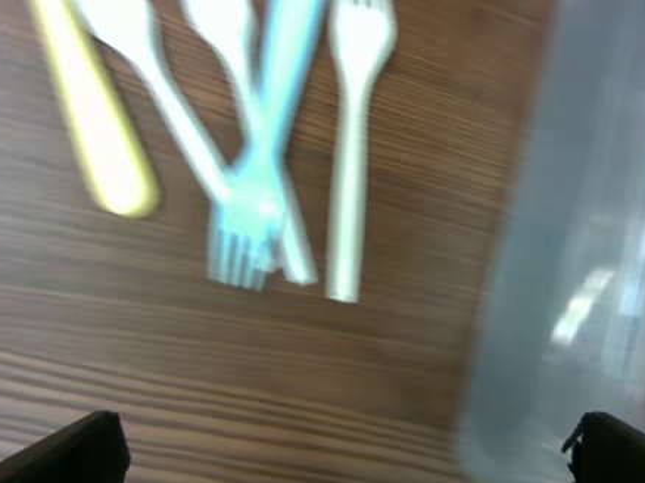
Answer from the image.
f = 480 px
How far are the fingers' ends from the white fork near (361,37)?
0.196 meters
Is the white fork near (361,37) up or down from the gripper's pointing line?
up
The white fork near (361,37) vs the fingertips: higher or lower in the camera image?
higher
